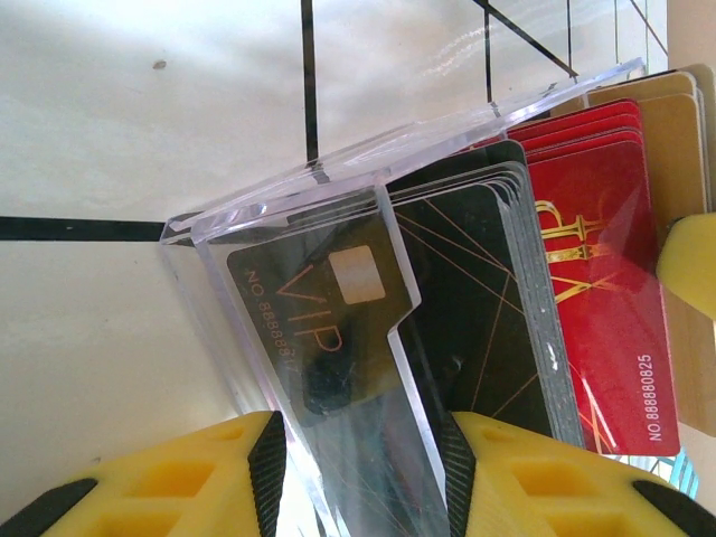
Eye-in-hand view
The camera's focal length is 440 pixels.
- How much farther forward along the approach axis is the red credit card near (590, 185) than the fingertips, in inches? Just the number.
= 1.1
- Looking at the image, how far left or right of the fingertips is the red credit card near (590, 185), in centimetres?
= right by 5.1
